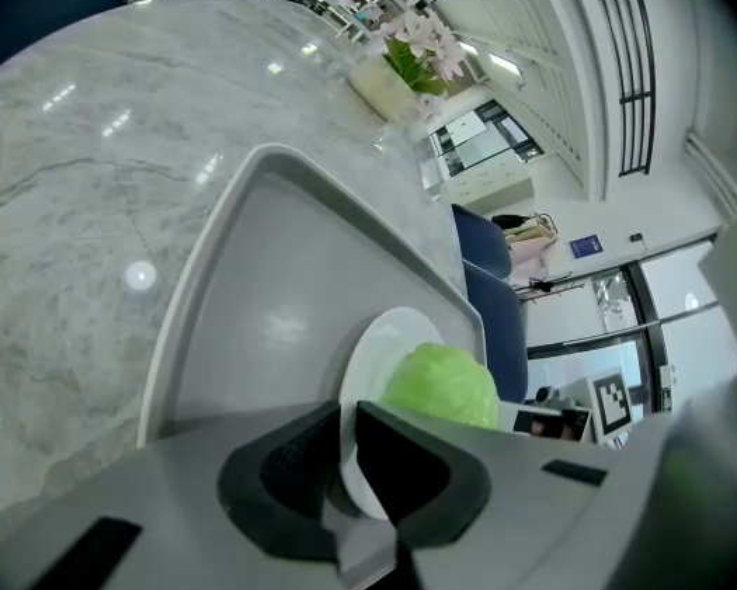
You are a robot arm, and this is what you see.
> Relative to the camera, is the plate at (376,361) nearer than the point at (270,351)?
No
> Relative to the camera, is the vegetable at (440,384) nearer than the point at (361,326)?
Yes
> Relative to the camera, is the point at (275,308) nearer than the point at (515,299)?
Yes
